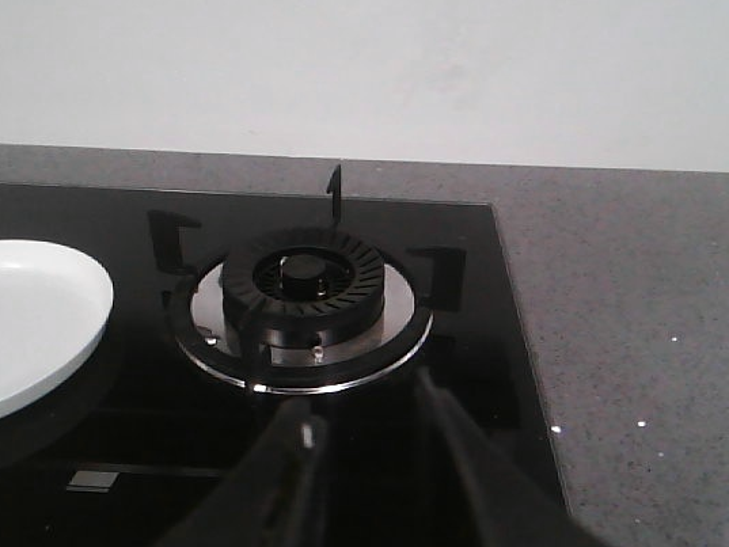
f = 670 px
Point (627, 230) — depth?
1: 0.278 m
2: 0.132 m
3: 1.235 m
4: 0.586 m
4
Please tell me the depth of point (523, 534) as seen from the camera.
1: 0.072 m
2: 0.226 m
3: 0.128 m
1
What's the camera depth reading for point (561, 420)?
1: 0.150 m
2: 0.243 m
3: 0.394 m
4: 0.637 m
3
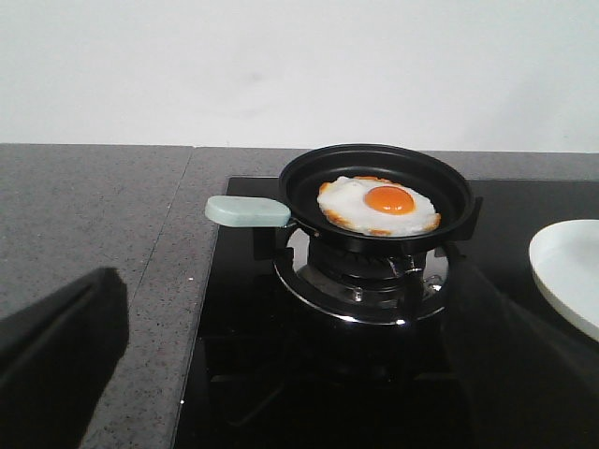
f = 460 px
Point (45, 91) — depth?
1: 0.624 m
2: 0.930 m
1
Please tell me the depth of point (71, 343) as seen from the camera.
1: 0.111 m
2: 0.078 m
2
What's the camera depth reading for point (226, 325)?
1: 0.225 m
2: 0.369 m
2
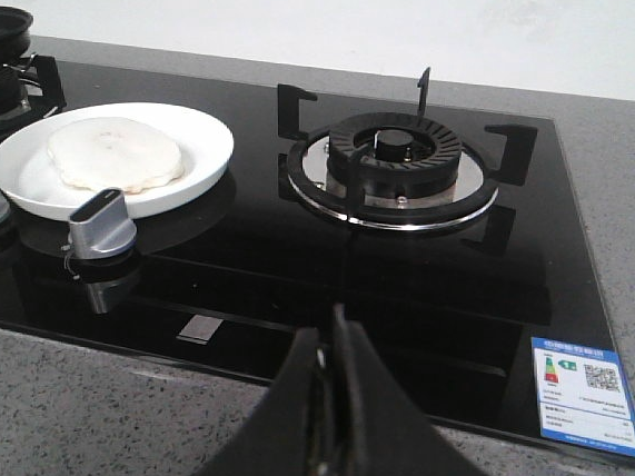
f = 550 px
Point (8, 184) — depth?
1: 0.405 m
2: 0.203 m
1
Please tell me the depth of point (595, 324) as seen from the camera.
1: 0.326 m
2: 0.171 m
1
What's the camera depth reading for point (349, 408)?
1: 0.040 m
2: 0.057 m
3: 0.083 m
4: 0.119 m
3
